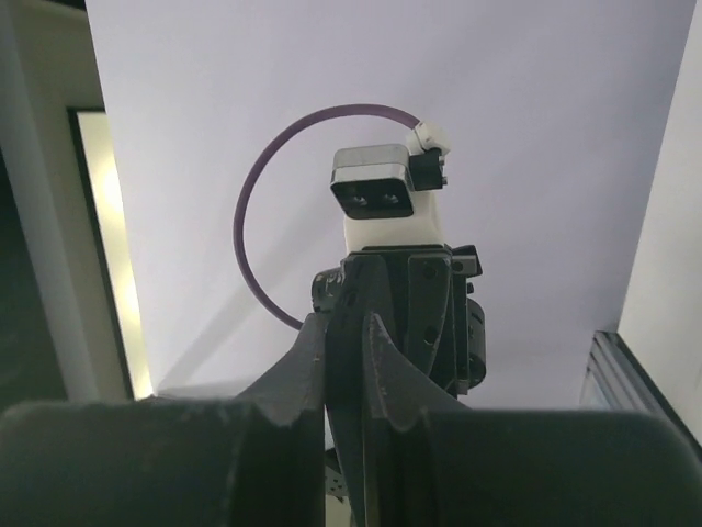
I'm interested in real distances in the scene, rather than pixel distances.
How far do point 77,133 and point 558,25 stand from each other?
6.205 ft

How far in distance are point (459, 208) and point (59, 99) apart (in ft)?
5.631

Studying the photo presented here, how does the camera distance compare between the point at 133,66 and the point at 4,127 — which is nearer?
the point at 133,66

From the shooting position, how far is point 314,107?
0.682 meters

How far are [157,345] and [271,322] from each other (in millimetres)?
291

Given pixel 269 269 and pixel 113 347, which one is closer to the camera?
pixel 269 269

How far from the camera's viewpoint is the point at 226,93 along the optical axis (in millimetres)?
701

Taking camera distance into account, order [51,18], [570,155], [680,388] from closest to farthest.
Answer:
[680,388] < [570,155] < [51,18]

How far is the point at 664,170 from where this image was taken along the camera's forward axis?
537mm

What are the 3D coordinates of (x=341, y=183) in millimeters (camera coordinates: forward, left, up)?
(226, 6, 45)

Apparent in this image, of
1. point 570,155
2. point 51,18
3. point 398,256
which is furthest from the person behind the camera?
point 51,18

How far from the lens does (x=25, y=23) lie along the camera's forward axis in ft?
4.727

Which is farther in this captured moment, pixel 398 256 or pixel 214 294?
pixel 214 294

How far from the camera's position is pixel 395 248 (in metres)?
0.253

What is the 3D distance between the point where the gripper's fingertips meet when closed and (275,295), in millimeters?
694

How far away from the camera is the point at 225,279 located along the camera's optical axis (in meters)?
0.834

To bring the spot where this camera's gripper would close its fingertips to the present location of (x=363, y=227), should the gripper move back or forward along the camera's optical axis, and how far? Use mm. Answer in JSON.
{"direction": "forward", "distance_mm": 107}

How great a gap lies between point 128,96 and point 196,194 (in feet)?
0.652

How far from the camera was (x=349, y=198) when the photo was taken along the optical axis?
0.776ft

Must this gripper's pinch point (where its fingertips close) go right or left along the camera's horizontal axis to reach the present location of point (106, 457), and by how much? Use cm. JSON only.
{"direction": "left", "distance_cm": 1.7}

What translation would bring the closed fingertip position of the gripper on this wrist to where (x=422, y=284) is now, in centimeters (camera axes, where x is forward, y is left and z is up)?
(8.3, -3.9, 0.9)

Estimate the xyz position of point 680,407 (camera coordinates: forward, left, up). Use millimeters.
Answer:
(461, -357, -150)

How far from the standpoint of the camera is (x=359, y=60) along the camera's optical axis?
2.188 ft

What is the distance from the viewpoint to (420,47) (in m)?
0.644

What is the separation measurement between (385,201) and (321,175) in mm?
494

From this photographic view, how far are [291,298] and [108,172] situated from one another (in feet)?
5.396

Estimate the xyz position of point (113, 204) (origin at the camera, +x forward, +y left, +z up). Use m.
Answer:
(2.075, 1.167, 0.316)
